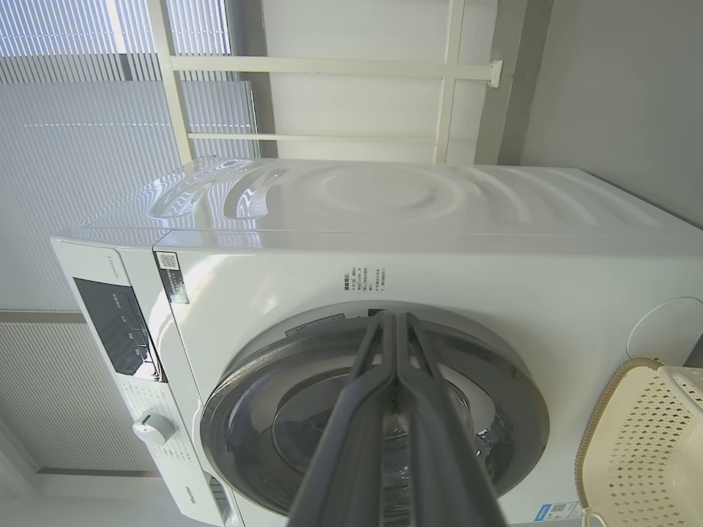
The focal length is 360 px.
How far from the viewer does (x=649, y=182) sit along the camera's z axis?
1.814 feet

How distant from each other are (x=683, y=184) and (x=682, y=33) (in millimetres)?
231

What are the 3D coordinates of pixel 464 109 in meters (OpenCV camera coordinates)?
(0.366, -0.499, 1.124)

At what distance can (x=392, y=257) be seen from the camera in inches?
14.53

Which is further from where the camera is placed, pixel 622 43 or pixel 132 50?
pixel 132 50

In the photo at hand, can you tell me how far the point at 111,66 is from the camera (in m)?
1.149

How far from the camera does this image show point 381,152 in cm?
116.8

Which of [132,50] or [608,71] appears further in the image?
[132,50]

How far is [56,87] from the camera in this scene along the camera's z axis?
118.6 centimetres

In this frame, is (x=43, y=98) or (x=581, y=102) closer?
(x=581, y=102)

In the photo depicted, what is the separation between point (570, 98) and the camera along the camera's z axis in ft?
2.644

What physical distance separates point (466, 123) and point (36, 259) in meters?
1.688

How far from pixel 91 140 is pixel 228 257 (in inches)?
47.83

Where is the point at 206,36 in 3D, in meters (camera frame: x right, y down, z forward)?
(-0.411, -0.644, 1.037)

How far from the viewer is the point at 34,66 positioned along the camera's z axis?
1.150m

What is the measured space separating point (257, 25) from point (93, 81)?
1.901ft

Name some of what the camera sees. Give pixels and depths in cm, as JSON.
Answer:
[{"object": "knob", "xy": [153, 429], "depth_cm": 50.7}, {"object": "control panel", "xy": [117, 326], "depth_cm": 44.7}]

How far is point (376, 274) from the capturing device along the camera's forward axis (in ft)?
1.261
